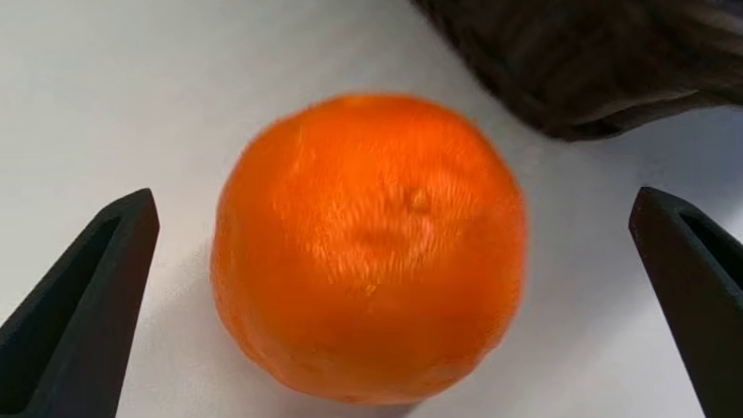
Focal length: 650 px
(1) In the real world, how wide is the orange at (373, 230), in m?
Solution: 0.070 meters
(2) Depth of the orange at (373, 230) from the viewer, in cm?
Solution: The depth is 13.0 centimeters.
